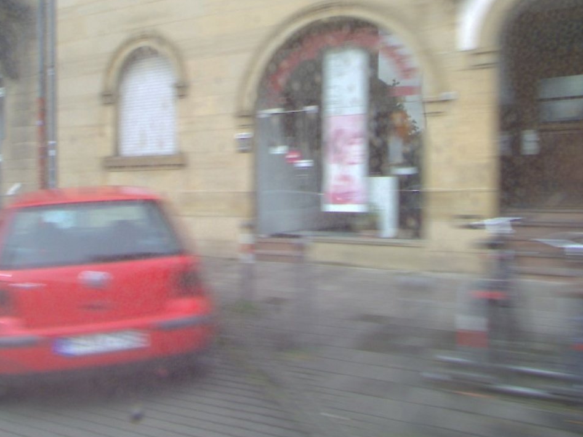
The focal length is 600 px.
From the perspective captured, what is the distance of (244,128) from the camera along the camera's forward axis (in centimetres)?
956

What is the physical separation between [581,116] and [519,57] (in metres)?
1.35

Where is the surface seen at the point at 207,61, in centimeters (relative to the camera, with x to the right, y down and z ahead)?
(-140, -250, 983)

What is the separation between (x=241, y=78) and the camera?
31.4 ft

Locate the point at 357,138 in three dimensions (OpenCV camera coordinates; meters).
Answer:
(0.97, -1.16, 9.17)

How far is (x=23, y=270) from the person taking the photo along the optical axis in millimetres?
3628

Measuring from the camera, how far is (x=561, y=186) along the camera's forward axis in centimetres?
1032

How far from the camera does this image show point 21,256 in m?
3.92

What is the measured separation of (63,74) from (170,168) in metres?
3.14

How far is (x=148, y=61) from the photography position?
1056 cm

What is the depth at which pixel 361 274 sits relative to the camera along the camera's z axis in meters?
8.39

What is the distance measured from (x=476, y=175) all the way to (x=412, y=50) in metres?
1.85

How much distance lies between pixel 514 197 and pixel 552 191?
57 cm

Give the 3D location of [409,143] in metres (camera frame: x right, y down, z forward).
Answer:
(1.67, -1.05, 8.90)

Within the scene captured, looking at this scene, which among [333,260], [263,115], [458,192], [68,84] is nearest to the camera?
[458,192]

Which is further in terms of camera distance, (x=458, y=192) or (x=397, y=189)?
(x=397, y=189)

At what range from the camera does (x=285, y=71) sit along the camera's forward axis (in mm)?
9407

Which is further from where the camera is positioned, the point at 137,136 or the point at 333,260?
the point at 137,136

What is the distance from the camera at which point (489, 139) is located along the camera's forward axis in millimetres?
8072

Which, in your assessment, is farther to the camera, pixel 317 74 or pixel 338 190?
pixel 317 74

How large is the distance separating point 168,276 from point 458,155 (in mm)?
5343

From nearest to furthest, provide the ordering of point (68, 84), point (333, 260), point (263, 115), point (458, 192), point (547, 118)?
point (458, 192) → point (333, 260) → point (263, 115) → point (547, 118) → point (68, 84)

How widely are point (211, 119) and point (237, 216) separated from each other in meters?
1.59
